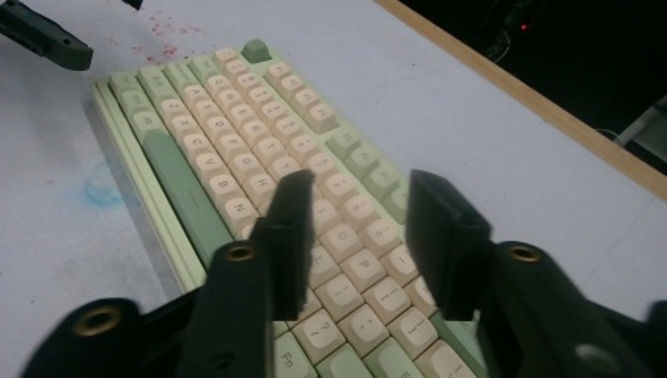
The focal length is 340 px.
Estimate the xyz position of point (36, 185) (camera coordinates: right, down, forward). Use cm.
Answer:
(-17.4, -0.2, 20.0)

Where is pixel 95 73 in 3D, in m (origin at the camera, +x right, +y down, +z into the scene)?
(-0.193, -0.094, 0.275)

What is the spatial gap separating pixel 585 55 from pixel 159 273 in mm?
1792

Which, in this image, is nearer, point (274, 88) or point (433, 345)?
point (433, 345)

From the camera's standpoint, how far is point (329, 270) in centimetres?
16.8

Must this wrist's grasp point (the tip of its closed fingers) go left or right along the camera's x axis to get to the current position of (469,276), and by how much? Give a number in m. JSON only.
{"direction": "right", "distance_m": 0.022}

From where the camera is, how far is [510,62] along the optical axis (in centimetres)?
173.8

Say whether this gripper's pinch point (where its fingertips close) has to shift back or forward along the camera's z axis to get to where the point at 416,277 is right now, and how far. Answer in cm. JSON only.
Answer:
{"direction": "forward", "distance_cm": 6.1}

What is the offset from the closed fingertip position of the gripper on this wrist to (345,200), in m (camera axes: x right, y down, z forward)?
(-0.002, 0.000, 0.085)

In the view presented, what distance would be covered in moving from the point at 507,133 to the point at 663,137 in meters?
1.375

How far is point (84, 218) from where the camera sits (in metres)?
0.192

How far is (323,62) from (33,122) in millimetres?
248

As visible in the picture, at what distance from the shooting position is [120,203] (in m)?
0.203

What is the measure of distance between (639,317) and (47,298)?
1.136 ft

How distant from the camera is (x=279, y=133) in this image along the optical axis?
0.224 meters

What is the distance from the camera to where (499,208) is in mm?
267

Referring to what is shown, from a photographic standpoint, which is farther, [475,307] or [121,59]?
[121,59]

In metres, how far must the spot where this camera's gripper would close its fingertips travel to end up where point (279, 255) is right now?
0.044

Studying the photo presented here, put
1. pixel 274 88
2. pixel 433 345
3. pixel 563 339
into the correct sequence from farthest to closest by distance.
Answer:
pixel 274 88 > pixel 433 345 > pixel 563 339

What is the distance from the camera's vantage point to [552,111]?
423 mm

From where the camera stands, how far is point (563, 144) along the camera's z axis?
0.347 m

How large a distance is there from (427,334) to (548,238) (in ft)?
0.523

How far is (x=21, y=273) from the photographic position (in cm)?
16.7

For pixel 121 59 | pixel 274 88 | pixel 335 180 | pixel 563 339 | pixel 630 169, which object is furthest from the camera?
pixel 630 169

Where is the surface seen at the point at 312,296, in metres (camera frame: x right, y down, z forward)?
(-0.009, 0.050, 0.159)

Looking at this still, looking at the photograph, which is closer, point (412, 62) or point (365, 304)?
point (365, 304)

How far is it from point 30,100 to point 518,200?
1.230 ft
